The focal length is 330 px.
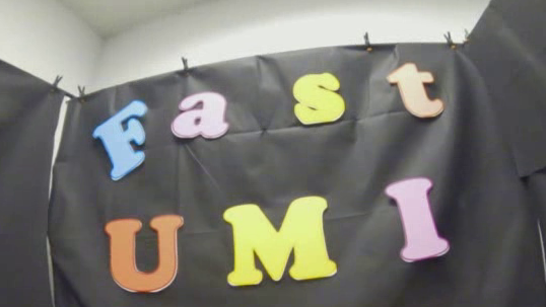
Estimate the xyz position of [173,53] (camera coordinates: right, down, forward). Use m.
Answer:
(-0.661, -0.788, 2.026)

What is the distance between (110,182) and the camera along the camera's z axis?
3.964ft

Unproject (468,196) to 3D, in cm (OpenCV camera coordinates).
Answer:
(66.7, 13.9, 95.7)

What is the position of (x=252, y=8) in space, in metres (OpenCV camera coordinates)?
(-0.148, -1.189, 2.108)

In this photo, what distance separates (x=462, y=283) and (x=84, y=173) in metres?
1.514

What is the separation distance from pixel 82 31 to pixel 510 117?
2807 millimetres

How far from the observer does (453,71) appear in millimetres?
1204

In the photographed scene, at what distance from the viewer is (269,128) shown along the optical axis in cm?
123.3

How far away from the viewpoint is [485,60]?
1.098m

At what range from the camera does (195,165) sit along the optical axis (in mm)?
1198

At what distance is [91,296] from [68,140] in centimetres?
80.4

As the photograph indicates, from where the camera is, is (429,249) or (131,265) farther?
(131,265)

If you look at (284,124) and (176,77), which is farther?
(176,77)

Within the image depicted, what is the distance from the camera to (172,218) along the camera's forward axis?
1088mm

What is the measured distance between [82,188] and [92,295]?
1.636ft

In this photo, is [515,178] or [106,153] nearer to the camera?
[515,178]

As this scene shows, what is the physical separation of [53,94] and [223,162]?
94.3 centimetres

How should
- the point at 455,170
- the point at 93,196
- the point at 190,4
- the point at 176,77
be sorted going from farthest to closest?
1. the point at 190,4
2. the point at 176,77
3. the point at 93,196
4. the point at 455,170

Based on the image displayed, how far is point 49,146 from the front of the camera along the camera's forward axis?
1167 millimetres

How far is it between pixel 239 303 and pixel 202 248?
243mm

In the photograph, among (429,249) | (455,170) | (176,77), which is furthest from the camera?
(176,77)

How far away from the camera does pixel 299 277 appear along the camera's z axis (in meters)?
0.940

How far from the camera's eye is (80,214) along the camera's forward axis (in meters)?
1.123
